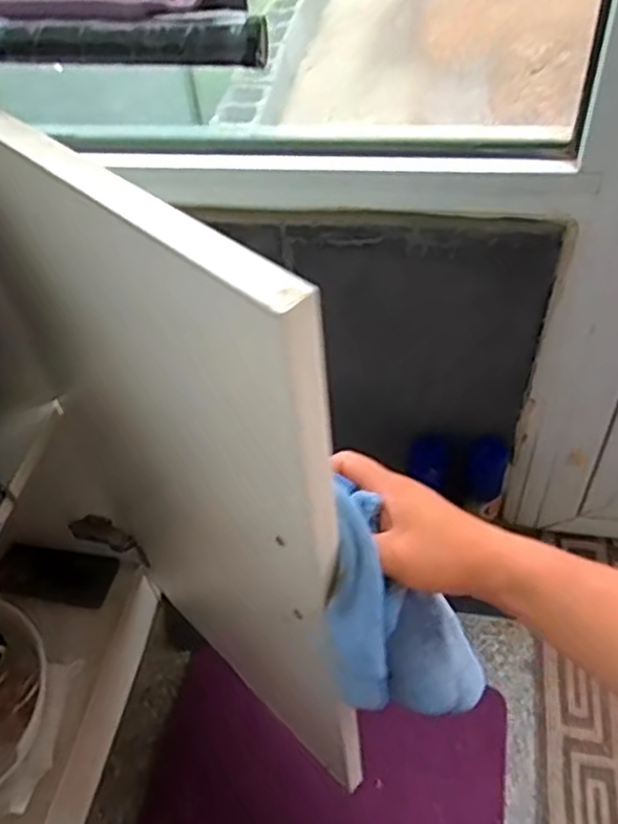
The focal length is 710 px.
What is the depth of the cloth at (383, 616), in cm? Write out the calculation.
Edge pixels: (336, 474), (458, 713)
True size ≈ 18.0 cm
Size in pixels = √((458 - 336)² + (713 - 474)²) = 268 px
Distance from the camera = focal length × true size / size in pixels = 710 × 18.0 / 268 = 47.7 cm
